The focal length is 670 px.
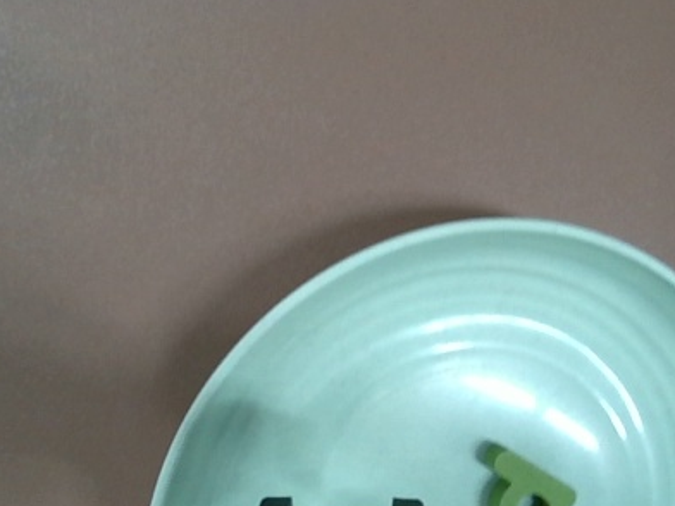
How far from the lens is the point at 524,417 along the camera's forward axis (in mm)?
207

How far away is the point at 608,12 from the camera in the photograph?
212 mm

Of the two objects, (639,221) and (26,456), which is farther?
(639,221)

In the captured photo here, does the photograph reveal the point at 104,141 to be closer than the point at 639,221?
Yes

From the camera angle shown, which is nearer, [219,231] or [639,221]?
[219,231]

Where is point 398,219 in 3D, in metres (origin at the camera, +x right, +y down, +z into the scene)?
(0.019, -0.010, 0.204)

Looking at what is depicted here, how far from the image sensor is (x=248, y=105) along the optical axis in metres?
0.197

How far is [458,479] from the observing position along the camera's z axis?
204 mm

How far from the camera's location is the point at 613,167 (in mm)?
214

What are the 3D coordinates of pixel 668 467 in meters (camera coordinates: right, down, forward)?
(0.112, 0.072, 0.213)

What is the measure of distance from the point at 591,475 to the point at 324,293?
0.113 metres

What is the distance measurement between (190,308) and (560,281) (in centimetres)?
11.0

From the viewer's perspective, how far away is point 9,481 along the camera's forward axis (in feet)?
0.619

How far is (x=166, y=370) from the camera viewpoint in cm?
19.4

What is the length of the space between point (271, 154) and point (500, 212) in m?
0.073

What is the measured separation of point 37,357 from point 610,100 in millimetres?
190

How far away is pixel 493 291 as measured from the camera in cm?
20.0

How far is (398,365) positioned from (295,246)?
1.85 inches

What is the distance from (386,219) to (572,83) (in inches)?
2.93

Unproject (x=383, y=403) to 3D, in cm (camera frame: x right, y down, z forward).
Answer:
(1.4, 4.6, 19.9)

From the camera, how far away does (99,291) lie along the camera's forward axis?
0.191 meters
